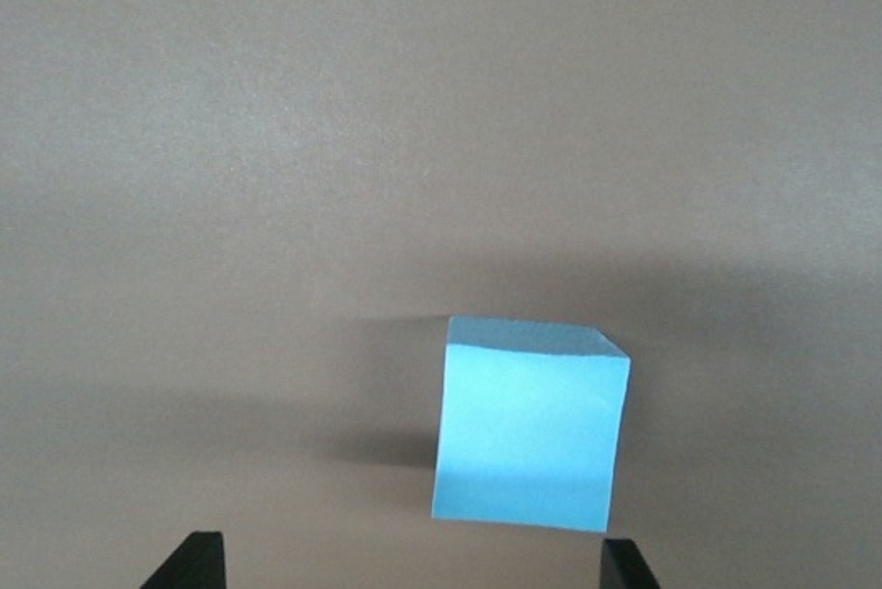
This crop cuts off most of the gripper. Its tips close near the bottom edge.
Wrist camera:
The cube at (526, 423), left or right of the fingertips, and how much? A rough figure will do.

3 centimeters right

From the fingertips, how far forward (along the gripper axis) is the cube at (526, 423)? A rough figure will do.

4 centimeters

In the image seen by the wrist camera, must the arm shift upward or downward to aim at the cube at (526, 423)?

Up

